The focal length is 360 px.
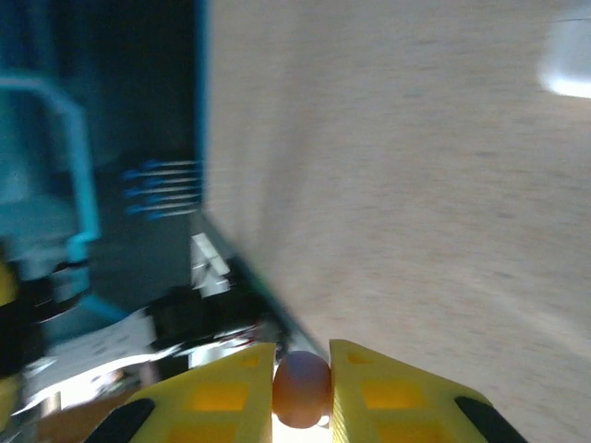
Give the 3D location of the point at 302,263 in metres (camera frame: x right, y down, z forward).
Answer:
(0.007, 0.045, 0.423)

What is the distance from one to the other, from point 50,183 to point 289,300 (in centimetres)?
48.7

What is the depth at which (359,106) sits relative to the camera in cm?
30.9

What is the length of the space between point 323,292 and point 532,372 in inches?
8.40

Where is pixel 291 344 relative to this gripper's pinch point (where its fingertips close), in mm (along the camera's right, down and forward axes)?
(-9, 122, 381)

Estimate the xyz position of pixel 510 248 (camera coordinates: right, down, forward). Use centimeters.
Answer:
(12.8, 1.4, 21.5)

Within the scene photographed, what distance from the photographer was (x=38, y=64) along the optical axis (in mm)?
555

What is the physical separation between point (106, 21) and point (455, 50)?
0.58 m

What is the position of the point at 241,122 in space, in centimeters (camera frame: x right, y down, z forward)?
(-7.9, -14.8, 51.8)

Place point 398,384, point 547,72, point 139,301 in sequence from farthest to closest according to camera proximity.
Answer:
point 139,301 → point 547,72 → point 398,384

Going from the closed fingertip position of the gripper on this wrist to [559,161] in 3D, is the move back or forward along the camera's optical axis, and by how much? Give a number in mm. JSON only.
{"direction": "forward", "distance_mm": 94}

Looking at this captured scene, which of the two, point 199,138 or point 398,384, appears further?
point 199,138

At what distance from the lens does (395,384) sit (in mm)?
70

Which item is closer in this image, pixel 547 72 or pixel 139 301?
pixel 547 72

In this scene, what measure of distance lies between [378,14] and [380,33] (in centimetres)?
1.5

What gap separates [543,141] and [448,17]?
10.2cm

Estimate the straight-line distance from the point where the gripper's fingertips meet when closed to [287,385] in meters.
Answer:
0.01

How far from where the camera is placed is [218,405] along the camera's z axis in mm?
72

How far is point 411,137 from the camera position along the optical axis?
26.6 cm

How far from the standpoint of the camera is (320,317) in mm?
404

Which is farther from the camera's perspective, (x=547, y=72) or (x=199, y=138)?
(x=199, y=138)

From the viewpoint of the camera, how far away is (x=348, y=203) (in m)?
0.34

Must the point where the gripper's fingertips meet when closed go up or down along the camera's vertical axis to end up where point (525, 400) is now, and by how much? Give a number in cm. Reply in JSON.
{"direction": "down", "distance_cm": 7.2}

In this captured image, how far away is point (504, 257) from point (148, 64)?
25.35 inches

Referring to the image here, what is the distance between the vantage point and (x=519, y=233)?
0.21 m

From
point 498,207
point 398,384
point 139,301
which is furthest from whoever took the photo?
point 139,301

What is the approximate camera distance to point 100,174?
0.67 m
